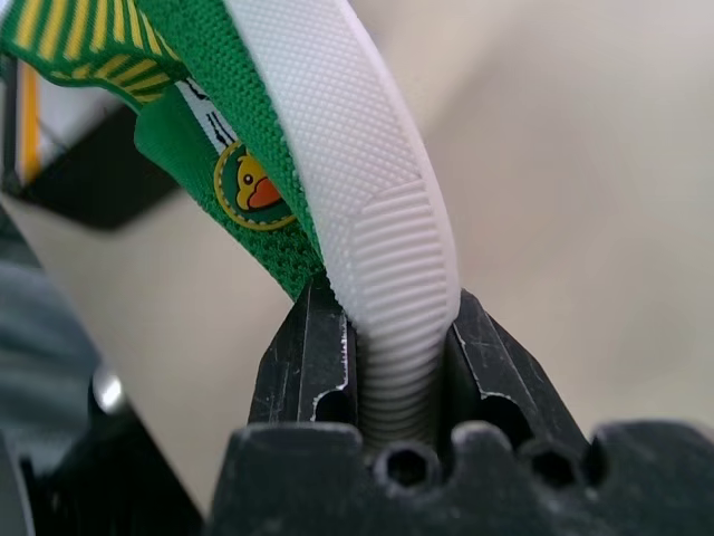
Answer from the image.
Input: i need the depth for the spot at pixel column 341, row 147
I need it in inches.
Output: 2.8 in
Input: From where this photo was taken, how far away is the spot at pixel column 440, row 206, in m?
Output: 0.070 m
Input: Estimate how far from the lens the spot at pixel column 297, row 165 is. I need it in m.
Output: 0.073 m
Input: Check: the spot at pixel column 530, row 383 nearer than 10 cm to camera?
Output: yes
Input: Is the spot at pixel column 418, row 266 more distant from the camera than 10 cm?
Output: no
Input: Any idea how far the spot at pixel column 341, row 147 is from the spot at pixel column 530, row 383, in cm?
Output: 4.6 cm
